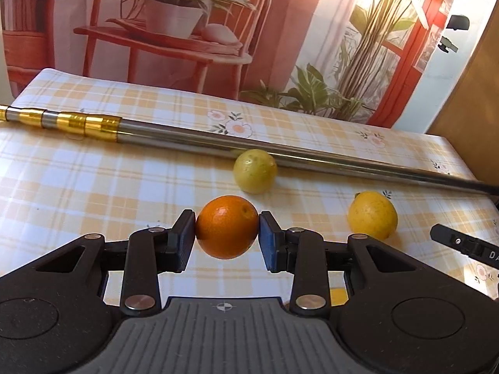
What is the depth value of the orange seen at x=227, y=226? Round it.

13cm

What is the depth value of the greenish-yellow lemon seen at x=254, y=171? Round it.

28cm

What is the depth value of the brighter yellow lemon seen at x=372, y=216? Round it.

26cm

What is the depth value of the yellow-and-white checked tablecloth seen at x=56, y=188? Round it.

24cm

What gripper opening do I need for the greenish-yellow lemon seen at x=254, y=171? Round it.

4cm

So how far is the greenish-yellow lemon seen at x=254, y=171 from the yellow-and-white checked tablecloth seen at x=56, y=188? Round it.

20cm

